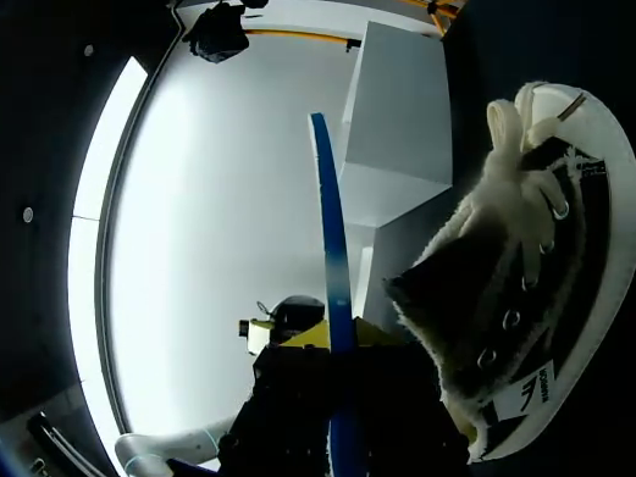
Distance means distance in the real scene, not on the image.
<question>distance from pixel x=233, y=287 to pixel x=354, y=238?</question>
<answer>0.821 metres</answer>
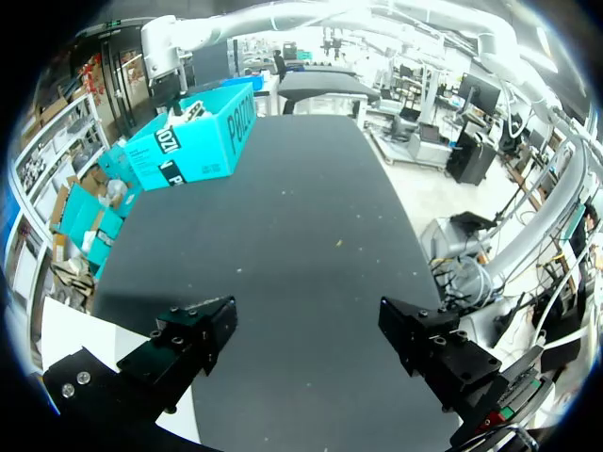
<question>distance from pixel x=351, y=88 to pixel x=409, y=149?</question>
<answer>0.998 metres</answer>
